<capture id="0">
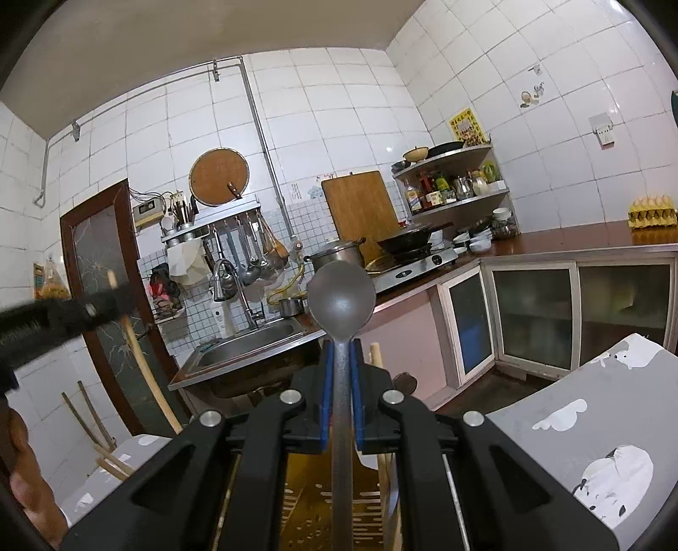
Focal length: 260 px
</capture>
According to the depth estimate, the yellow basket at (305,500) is 0.144m from the camera.
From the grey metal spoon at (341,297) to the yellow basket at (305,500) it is 0.162m.
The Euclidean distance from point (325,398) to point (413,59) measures 2.501m.
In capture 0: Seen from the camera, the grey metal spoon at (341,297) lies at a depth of 0.143m.
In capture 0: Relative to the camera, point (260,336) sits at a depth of 1.138m.
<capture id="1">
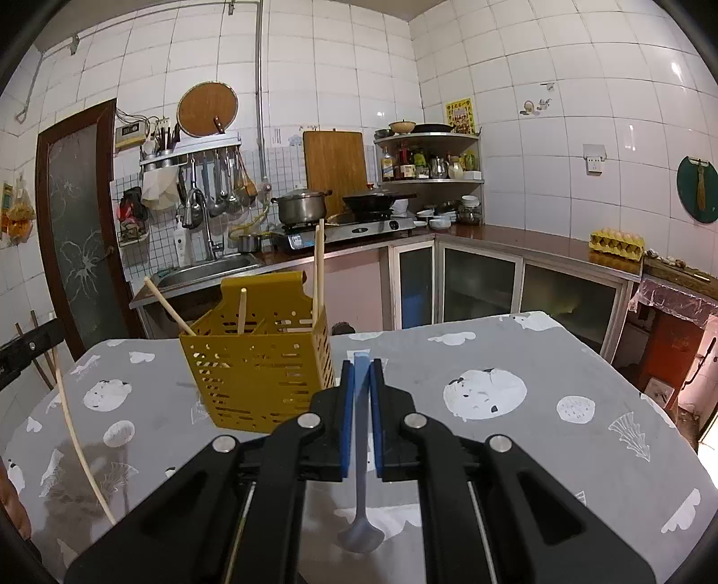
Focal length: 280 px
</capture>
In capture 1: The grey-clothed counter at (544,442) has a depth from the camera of 0.216m.
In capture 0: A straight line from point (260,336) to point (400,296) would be 0.647m long.
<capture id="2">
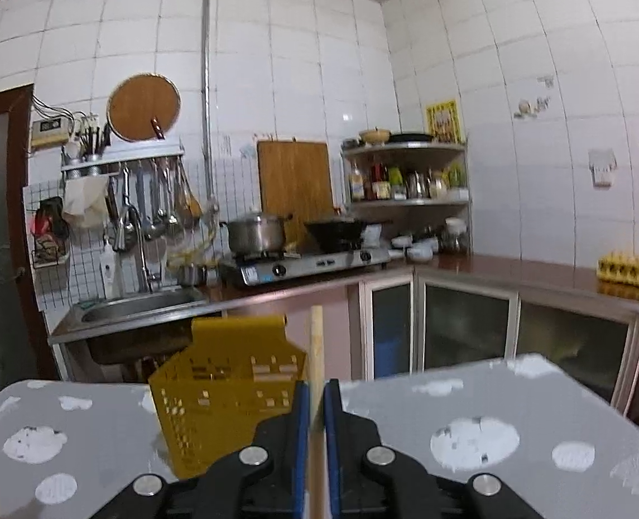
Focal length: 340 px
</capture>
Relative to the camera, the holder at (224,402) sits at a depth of 0.285m.
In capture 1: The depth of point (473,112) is 1.544m.
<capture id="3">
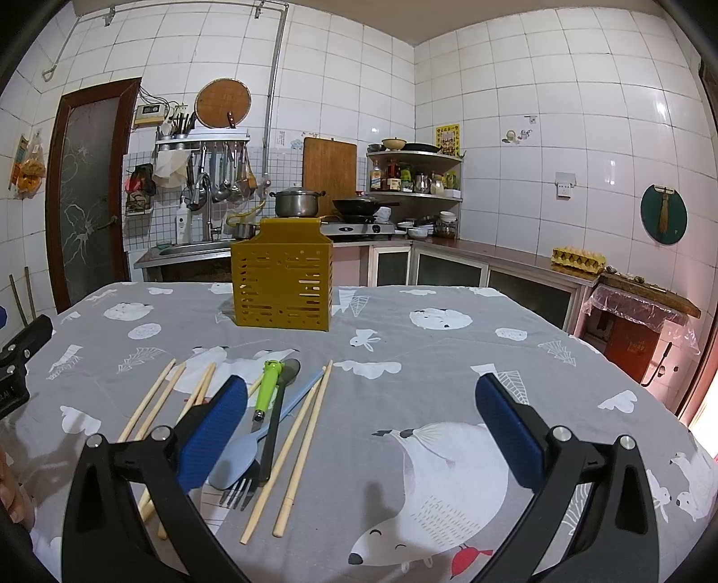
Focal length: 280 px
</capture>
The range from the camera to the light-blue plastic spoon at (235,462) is 0.168m.
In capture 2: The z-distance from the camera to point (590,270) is 1.227m.
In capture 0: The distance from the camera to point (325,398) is 0.081m.
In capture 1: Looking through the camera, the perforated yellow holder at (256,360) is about 0.248m away.
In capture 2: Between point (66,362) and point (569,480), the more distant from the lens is point (66,362).
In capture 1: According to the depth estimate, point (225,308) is 0.313m from the camera.
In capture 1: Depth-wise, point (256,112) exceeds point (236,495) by 1.269m.
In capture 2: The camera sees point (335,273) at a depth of 1.450m.
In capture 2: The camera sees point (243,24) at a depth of 1.654m.
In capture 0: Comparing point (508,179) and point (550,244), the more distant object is point (508,179).
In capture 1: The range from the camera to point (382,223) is 1.395m.
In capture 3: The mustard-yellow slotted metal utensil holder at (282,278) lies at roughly 0.395m from the camera.
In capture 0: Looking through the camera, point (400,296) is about 1.060m away.
